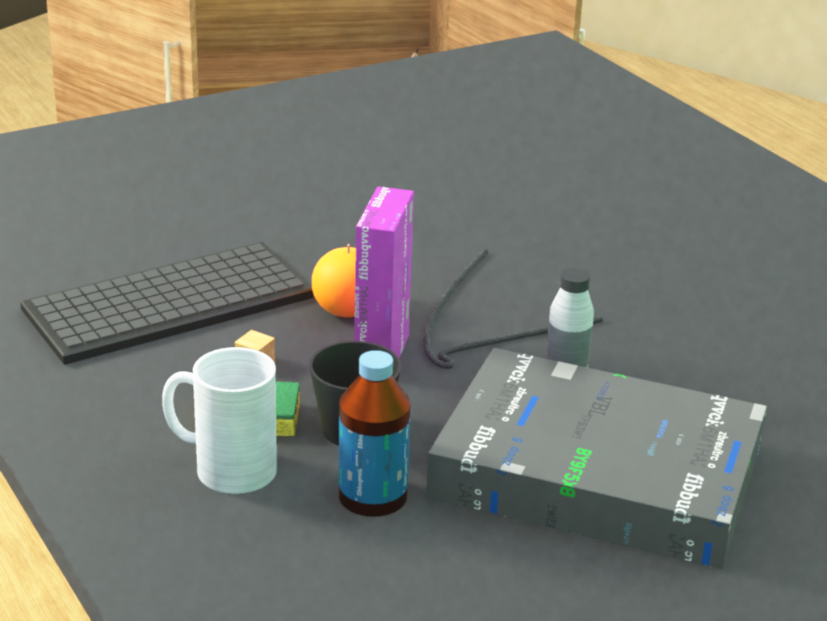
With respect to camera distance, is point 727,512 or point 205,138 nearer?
point 727,512

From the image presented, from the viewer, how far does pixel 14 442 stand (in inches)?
62.29

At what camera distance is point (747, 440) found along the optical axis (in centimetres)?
153.4

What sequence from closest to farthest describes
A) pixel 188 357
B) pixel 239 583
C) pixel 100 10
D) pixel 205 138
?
pixel 239 583 < pixel 188 357 < pixel 205 138 < pixel 100 10

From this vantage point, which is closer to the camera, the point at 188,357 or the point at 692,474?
the point at 692,474

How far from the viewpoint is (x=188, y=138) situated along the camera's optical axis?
221.1 cm

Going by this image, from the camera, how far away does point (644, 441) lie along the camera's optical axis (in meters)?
1.526

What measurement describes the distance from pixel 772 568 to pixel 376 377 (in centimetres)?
39.5

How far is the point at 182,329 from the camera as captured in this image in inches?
69.51

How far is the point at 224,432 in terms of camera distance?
148.8 cm

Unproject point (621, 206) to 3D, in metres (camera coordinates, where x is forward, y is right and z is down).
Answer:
(2.073, 0.267, -0.133)

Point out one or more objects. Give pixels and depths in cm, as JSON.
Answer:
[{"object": "bottle", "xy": [571, 319], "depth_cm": 163.6}]

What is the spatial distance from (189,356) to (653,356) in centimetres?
50.2

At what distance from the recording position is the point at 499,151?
2207 mm

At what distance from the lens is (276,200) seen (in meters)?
2.056

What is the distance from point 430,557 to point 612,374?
0.984 feet

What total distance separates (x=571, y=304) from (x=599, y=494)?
247mm

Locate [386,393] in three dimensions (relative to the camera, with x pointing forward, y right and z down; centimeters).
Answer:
(144.9, -2.4, 7.4)
